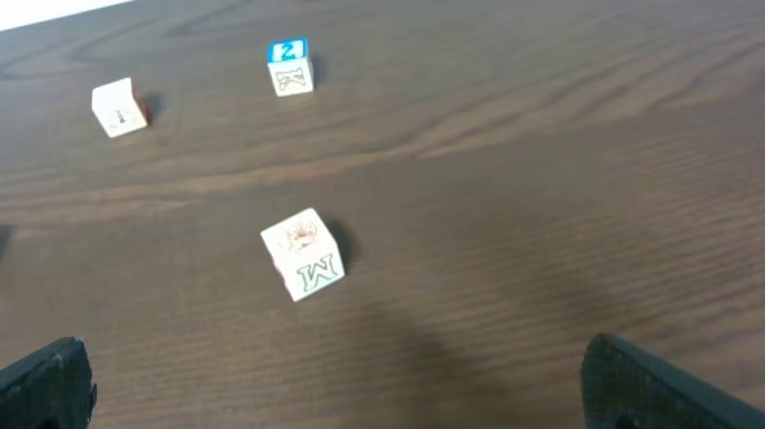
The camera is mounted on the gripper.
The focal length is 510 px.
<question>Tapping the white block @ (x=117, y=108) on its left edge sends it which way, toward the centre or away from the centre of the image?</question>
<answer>Toward the centre</answer>
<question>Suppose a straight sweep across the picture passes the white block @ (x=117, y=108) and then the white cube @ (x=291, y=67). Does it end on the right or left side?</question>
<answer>Right</answer>
